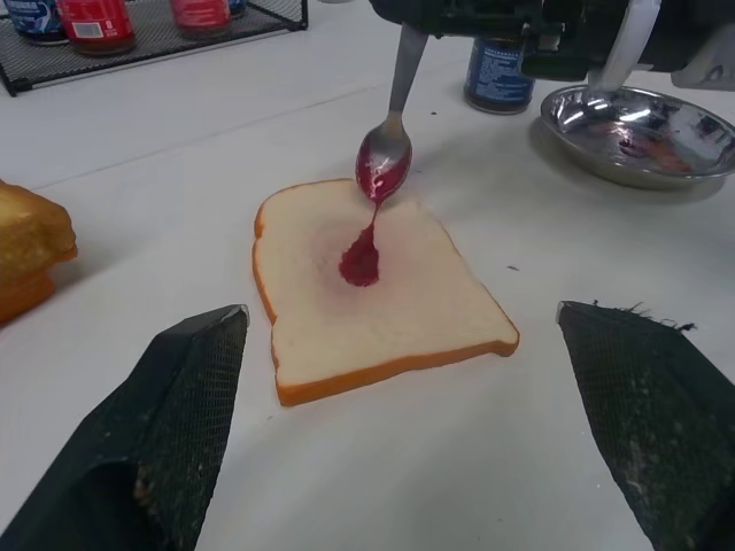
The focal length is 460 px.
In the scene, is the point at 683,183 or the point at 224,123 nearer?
the point at 683,183

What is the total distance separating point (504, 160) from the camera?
0.33 m

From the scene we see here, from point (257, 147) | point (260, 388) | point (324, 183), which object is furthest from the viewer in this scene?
point (257, 147)

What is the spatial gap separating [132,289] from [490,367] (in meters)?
0.18

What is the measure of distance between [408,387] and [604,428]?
113 millimetres

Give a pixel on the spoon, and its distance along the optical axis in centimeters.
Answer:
(387,161), 24.0 centimeters

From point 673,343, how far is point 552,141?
1.036ft

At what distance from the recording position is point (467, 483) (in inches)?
6.31

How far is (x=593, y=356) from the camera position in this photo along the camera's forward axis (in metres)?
0.09

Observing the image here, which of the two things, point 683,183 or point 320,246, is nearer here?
point 320,246

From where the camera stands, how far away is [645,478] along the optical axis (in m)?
0.07

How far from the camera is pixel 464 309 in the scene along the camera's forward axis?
0.21 m

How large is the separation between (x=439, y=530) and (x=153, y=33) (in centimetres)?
53.5

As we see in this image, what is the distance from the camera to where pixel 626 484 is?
0.248ft

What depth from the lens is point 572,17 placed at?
17.4 cm

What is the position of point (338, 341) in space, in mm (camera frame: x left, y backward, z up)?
(12, -197, -26)

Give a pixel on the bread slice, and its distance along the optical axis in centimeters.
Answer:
[379,288], 22.0 centimeters

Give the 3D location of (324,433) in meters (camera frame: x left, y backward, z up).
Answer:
(0.016, -0.175, -0.059)

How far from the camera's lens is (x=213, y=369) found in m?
0.08
